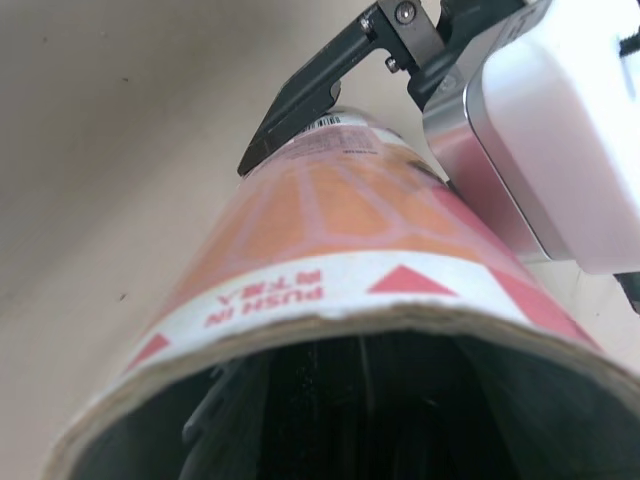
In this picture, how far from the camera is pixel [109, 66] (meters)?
about 0.152 m
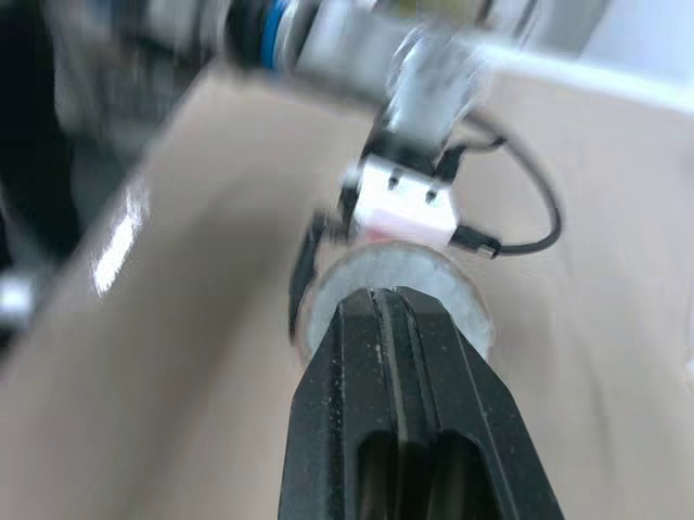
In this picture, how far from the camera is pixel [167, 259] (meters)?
about 0.304 m
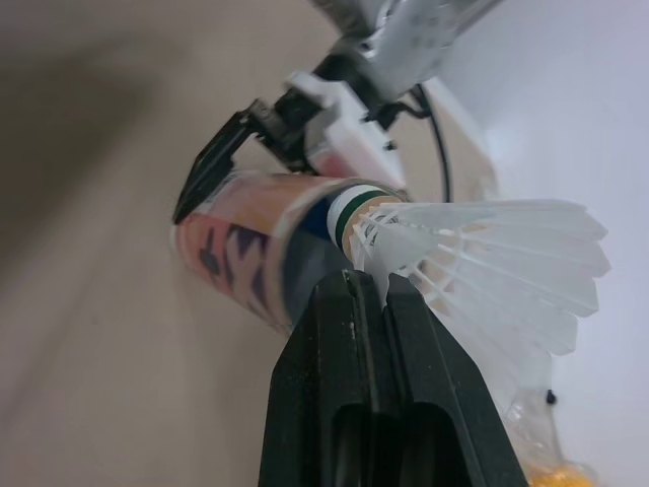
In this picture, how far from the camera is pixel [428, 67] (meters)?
about 0.242 m
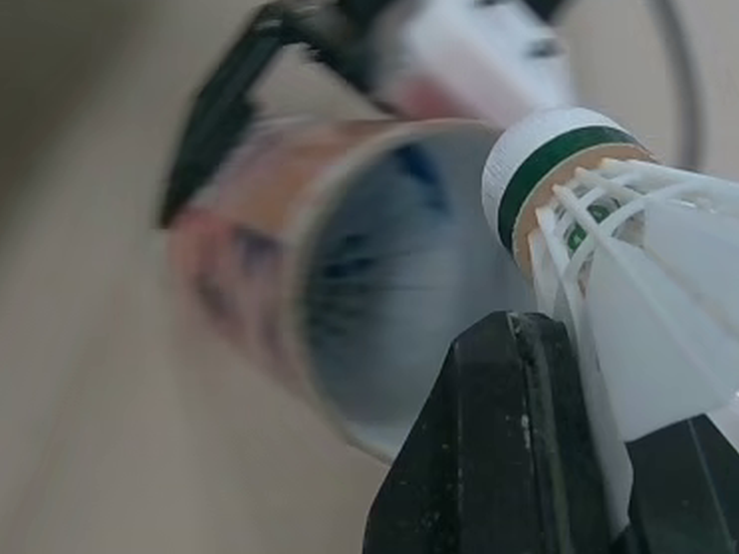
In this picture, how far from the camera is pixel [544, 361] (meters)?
about 0.072 m
